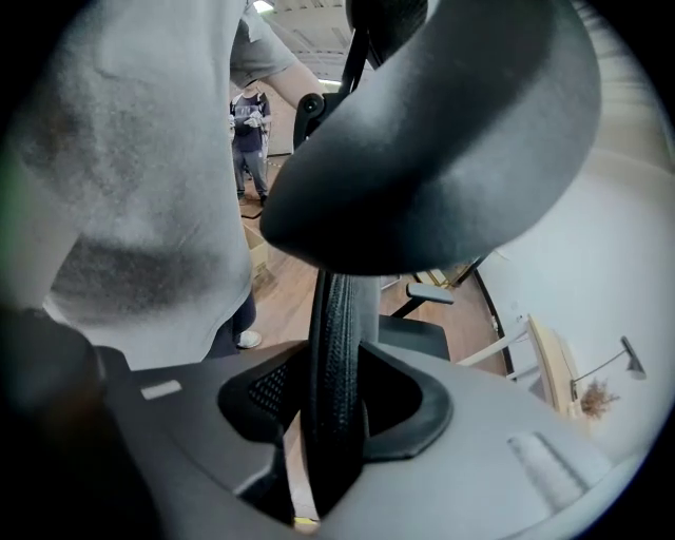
<question>Give the depth of point (294, 322) relative to the camera. Measure in meters.</question>
<answer>0.989</answer>
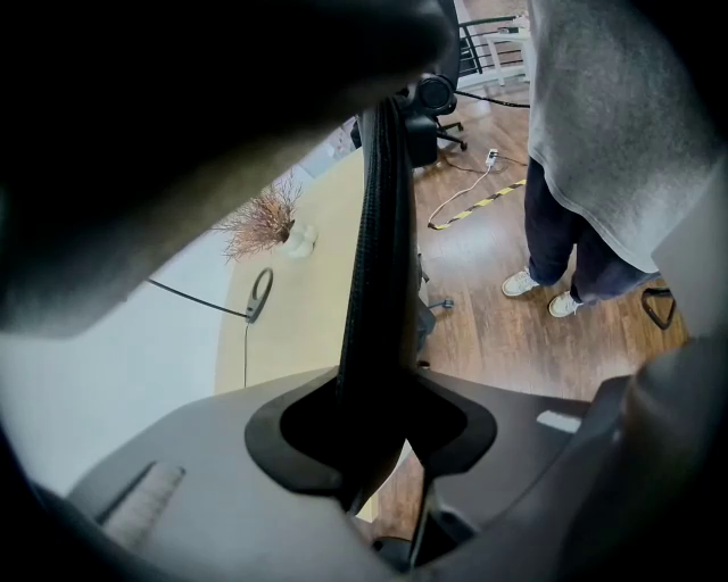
<question>Give the depth of point (275, 301) relative to the camera. Measure in meters.</question>
<answer>0.477</answer>
